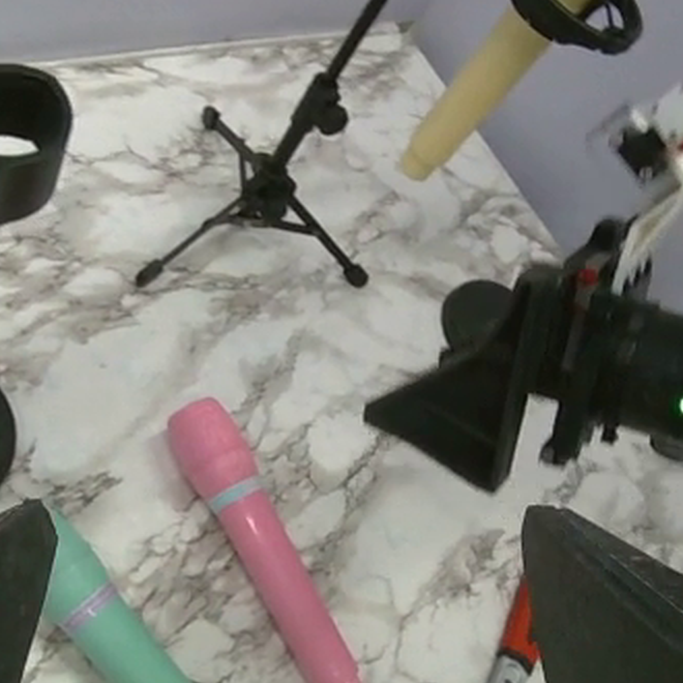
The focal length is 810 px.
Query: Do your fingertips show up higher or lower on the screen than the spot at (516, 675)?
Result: higher
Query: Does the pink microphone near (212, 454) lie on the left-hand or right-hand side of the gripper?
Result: left
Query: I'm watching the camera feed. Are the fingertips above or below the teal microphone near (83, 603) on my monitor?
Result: above
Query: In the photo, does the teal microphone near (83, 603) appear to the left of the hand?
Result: yes
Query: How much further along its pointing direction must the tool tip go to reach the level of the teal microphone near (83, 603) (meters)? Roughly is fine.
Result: 0.13 m
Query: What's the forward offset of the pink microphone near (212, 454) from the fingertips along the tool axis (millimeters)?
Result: 234 mm
